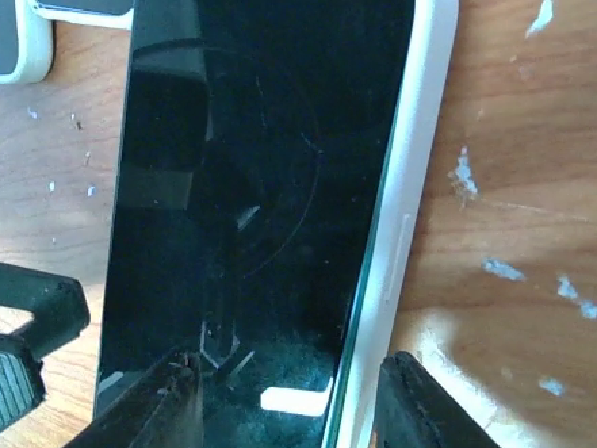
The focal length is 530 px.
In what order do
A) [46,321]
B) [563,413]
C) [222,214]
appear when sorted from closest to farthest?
[563,413] → [222,214] → [46,321]

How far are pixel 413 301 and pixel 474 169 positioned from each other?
2.9 cm

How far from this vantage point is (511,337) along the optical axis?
0.10m

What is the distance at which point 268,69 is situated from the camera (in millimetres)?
102

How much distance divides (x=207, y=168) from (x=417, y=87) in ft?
0.16

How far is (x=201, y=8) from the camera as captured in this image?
0.11m

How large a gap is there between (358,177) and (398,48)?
24 mm

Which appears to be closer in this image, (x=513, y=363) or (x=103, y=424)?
(x=103, y=424)

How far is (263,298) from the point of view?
0.372 feet

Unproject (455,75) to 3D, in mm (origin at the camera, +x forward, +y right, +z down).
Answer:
(94, 28, -27)

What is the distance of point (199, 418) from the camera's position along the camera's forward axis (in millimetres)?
101

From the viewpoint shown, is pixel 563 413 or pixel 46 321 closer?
pixel 563 413

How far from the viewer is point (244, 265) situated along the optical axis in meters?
0.12

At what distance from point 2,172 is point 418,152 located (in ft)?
0.68

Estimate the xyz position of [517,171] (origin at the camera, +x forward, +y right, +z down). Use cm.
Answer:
(9.0, 3.7, -0.9)

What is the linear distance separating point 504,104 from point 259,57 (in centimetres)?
4.7

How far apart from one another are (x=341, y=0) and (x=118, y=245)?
8.2 centimetres

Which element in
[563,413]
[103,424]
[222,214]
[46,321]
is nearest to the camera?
[103,424]

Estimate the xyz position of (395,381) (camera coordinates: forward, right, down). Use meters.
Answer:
(0.084, 0.015, 0.024)

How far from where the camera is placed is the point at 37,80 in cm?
18.9

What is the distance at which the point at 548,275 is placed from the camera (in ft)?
0.30

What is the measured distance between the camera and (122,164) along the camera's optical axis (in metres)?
0.13
